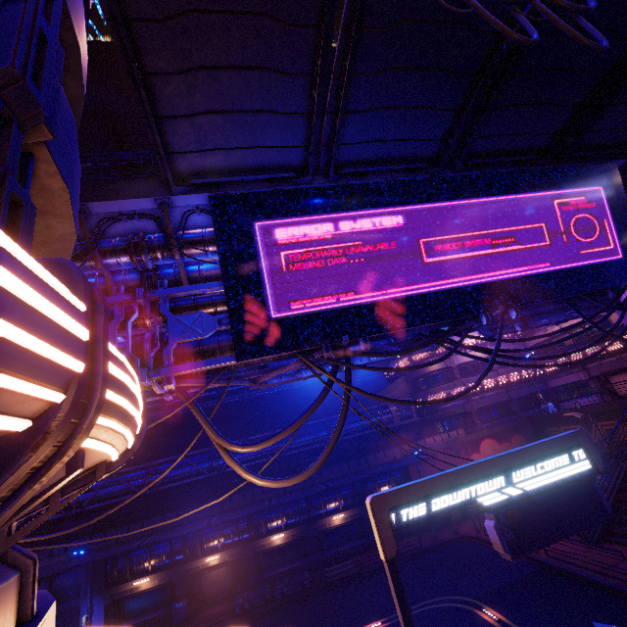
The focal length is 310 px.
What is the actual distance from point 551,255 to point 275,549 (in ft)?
91.6

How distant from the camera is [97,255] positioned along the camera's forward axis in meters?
8.23

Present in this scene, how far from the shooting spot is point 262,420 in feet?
156

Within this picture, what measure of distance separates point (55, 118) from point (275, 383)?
8.43 meters

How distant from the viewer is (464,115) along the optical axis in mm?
8477

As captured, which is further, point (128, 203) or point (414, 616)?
point (414, 616)

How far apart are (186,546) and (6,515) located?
96.7 ft

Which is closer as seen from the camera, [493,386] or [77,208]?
[77,208]

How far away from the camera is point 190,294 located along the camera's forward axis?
336 inches

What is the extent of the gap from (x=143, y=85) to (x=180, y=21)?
1.42 m

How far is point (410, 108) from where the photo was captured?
823cm

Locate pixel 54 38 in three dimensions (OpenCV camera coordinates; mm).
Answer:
(-2554, -2708, 3090)

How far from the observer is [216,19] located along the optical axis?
5.66 m

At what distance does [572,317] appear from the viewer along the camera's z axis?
13016 mm

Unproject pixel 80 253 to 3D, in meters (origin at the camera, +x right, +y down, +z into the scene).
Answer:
(-6.18, -1.60, 8.32)

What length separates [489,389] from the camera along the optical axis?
109 feet

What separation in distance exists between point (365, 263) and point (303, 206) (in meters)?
2.33

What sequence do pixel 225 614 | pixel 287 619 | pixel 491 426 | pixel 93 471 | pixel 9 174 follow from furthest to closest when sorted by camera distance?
pixel 491 426 → pixel 225 614 → pixel 287 619 → pixel 93 471 → pixel 9 174

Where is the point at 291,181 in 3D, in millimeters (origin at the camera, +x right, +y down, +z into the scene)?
(-628, -3757, 8938)

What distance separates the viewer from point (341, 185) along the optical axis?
8914 millimetres

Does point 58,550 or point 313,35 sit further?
point 58,550

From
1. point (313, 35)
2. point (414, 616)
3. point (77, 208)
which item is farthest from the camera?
point (414, 616)

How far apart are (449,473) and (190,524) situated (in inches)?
923
